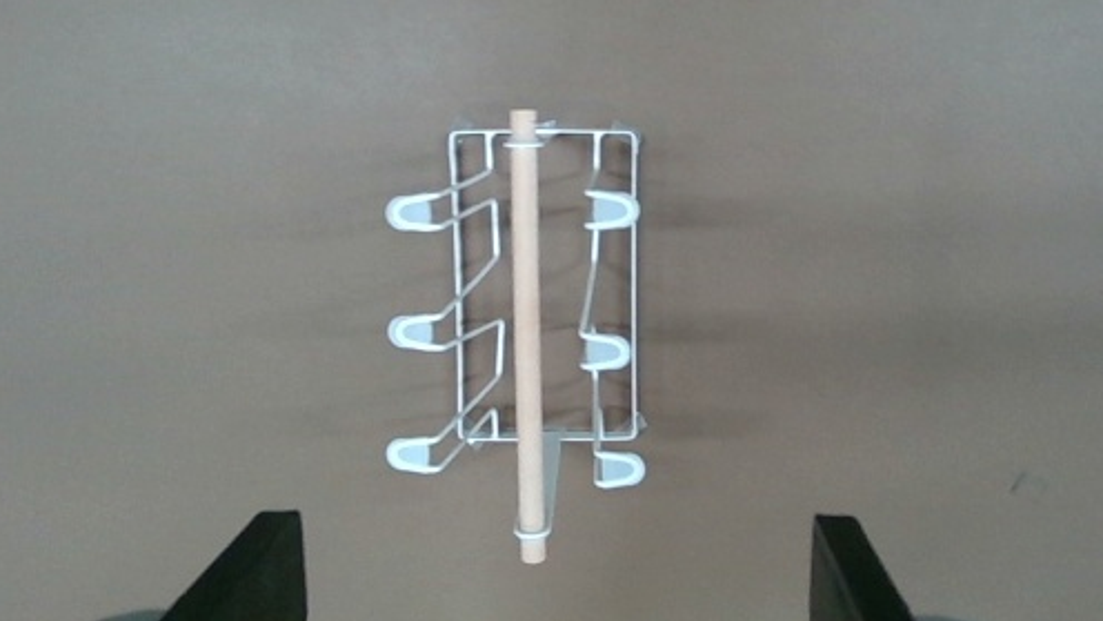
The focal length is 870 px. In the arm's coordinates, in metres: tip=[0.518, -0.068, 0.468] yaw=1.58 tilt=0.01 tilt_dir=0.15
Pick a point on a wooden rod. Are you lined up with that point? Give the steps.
Wooden rod: pixel (523, 119)
Where the gripper would land: (597, 262)
Gap right in the picture: about -0.033 m
Gap up in the picture: about 0.097 m
Picture right, in the arm's axes = (cos(yaw), sin(yaw)) = (cos(1.58), sin(1.58)) = (-0.009, 1.000)
Picture up, in the arm's axes = (-sin(yaw), cos(yaw)) = (-1.000, -0.009)
Move = gap right * picture right + gap up * picture up = -0.033 * (-0.009, 1.000) + 0.097 * (-1.000, -0.009) = (-0.097, -0.034) m
Target = tip + move = (0.518, -0.068) + (-0.097, -0.034) = (0.421, -0.102) m
Distance to move = sqrt((-0.097)^2 + (-0.034)^2) = 0.103 m
Lined up (within 0.02 m)? 0.103 >= 0.02, so no
